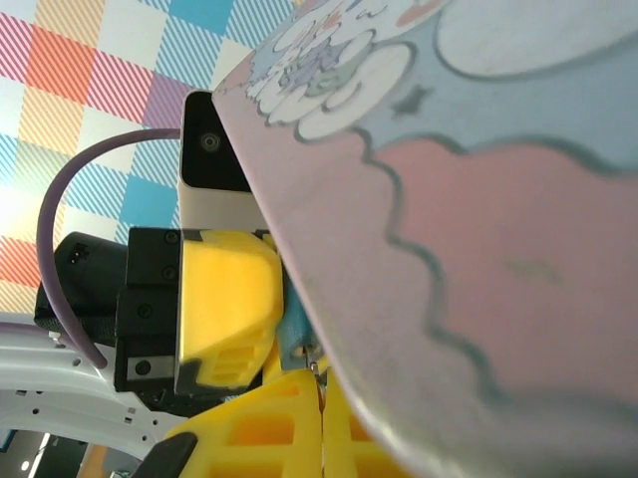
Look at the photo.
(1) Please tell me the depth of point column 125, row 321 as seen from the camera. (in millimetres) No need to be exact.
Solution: From the look of it, point column 125, row 321 is 159 mm from the camera.
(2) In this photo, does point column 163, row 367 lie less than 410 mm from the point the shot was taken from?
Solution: Yes
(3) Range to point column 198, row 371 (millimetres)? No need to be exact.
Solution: In camera coordinates, point column 198, row 371 has a depth of 125 mm.
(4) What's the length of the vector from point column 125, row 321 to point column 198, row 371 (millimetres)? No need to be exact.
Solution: The Euclidean distance from point column 125, row 321 to point column 198, row 371 measures 54 mm.
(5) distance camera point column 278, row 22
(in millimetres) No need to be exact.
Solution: The distance between the lens and point column 278, row 22 is 619 mm.
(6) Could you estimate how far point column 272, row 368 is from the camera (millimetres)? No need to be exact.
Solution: The camera is separated from point column 272, row 368 by 139 mm.
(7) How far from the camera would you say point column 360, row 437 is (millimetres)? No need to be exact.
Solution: Measured from the camera, point column 360, row 437 is 62 mm away.
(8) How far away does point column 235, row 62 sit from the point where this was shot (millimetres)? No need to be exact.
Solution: From the lens, point column 235, row 62 is about 628 mm away.
